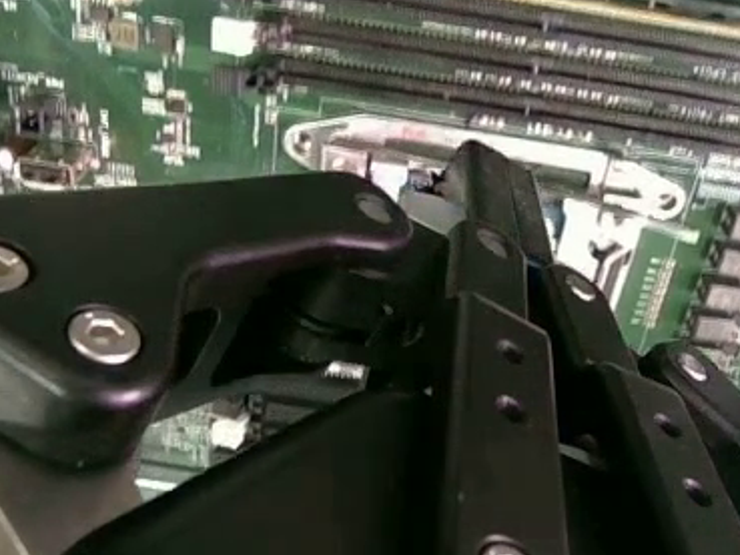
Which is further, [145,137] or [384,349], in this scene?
[145,137]

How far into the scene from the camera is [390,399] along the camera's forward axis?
0.090 metres

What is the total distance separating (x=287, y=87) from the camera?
0.196m

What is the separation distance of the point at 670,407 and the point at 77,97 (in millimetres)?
166

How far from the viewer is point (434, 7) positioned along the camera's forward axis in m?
0.179

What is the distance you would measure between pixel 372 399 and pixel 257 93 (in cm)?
12.7

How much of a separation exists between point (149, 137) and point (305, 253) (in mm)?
120

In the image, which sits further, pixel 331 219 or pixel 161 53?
pixel 161 53

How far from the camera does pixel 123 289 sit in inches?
3.22

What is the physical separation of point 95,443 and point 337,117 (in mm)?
137

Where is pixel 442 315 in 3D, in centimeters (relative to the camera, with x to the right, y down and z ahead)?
(0.9, 0.5, 10.2)

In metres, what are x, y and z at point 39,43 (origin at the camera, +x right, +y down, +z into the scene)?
(-0.081, -0.058, 0.198)

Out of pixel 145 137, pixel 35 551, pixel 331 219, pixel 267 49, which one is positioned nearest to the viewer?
pixel 35 551

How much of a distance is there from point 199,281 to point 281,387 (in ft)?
0.088

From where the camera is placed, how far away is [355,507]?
0.247 feet

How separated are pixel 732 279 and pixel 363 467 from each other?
0.159 metres

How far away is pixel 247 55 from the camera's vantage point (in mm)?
179

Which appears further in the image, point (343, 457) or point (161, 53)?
point (161, 53)

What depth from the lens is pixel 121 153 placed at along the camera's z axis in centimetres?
21.1

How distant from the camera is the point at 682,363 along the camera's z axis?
0.120 metres

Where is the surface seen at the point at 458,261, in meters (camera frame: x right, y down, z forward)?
(0.013, -0.002, 0.113)

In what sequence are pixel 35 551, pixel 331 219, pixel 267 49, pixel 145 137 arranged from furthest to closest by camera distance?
1. pixel 145 137
2. pixel 267 49
3. pixel 331 219
4. pixel 35 551

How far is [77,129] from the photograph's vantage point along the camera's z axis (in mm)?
209
